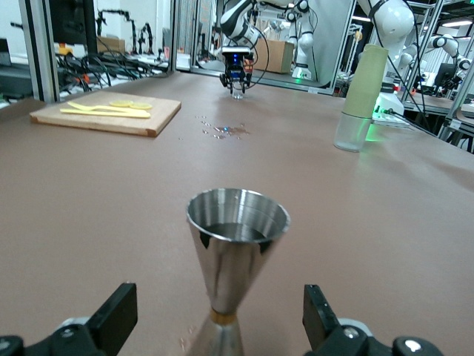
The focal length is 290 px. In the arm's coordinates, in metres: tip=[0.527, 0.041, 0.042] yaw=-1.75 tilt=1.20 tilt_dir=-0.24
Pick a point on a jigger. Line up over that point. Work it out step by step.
Jigger: at (238, 225)
Spot straight below the gripper: (221, 289)
Error right in the image ≈ 0.004 m
Error up in the image ≈ 0.006 m
Image right, in the arm's axes = (cos(yaw), sin(yaw)) = (cos(-1.75), sin(-1.75)) = (-0.178, -0.984)
Image up, in the arm's axes = (-sin(yaw), cos(yaw)) = (0.984, -0.178)
Move = error right * image right + error up * image up = 0.004 * (-0.178, -0.984) + 0.006 * (0.984, -0.178) = (0.005, -0.005) m
New position = tip + move = (0.527, 0.041) + (0.005, -0.005) = (0.532, 0.036) m
Length of the move = sqrt(0.005^2 + (-0.005)^2) = 0.007 m
Already lined up (within 0.02 m)? 0.007 < 0.02, so yes
